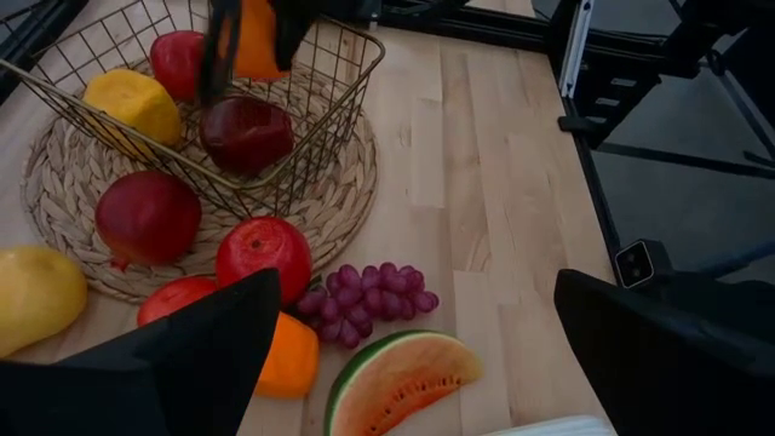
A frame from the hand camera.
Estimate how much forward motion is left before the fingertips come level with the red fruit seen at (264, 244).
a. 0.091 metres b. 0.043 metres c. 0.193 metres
c

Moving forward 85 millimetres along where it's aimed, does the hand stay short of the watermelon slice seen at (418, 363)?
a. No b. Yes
b

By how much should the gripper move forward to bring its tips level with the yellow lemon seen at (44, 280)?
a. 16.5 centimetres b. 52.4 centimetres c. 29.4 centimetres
a

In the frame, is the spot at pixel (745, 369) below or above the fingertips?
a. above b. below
b

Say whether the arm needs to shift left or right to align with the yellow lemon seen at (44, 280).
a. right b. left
b

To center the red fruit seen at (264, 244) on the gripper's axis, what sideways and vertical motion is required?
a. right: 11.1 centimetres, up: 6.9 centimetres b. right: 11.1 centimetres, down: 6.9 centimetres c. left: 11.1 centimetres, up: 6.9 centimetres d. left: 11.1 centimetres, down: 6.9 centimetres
d

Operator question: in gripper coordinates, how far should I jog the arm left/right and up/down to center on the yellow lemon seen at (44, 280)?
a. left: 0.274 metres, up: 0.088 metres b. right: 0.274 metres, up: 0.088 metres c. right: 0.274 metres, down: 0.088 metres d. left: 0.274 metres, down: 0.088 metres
d

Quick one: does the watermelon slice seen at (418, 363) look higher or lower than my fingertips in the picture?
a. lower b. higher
a

